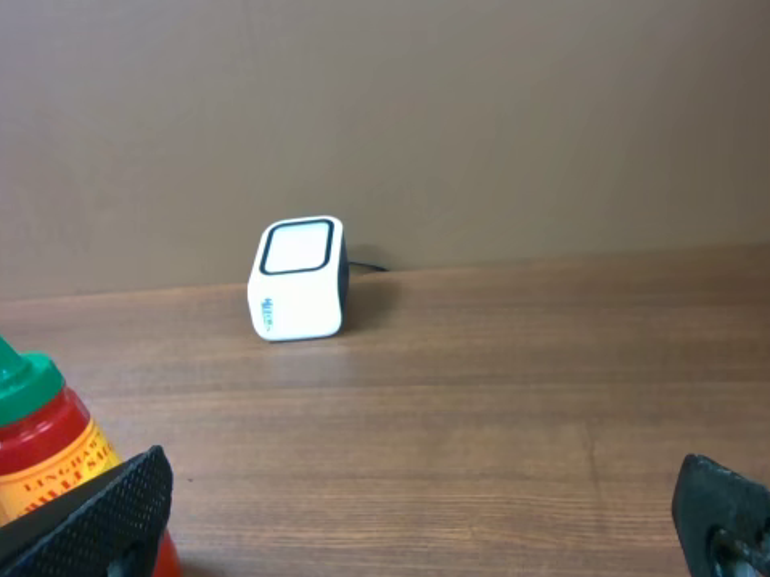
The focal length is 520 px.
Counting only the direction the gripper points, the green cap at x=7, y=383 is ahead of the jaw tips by 9.7 cm.
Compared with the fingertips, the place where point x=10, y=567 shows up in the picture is lower.
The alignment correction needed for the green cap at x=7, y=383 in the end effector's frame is 16.5 cm left and 4.8 cm down.
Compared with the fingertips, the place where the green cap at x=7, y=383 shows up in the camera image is higher.
